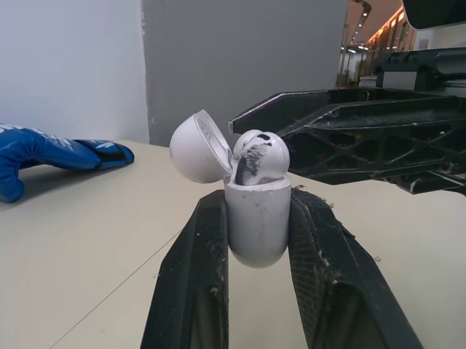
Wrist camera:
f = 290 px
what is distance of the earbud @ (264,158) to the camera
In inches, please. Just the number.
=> 3.1
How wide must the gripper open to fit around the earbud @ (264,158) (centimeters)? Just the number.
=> 1.4
